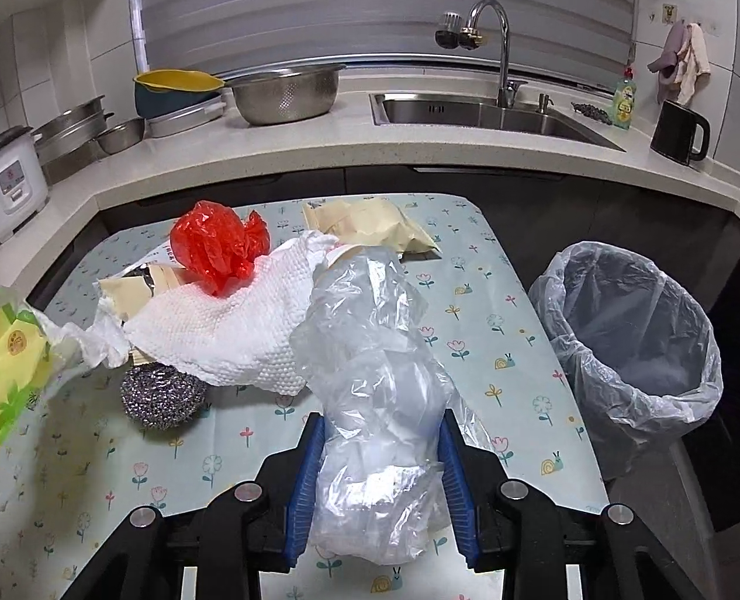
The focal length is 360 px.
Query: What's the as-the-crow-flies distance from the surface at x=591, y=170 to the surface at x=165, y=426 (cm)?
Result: approx. 73.9 cm
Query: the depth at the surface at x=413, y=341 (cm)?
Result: approx. 11.7 cm
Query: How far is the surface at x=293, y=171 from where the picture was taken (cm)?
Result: approx. 57.2 cm
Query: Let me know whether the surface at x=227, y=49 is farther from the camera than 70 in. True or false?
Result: false
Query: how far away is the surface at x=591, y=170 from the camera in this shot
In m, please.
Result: approx. 0.558 m
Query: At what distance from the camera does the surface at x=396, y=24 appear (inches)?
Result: approx. 34.1 in
